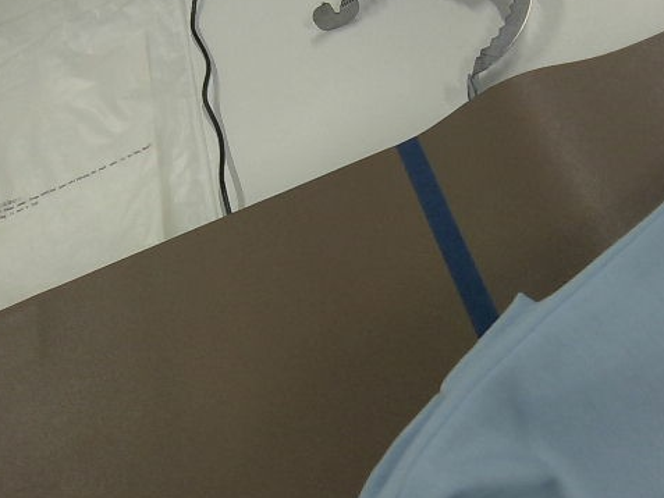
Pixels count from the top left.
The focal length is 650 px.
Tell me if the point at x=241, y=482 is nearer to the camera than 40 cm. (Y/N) Y
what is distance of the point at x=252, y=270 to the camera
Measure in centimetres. 28.2 cm
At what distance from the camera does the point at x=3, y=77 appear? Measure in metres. 0.586 m
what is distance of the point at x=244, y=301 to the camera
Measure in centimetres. 27.7 cm
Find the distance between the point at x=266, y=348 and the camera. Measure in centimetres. 26.4 cm
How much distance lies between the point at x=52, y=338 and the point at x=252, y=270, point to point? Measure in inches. 4.0 in
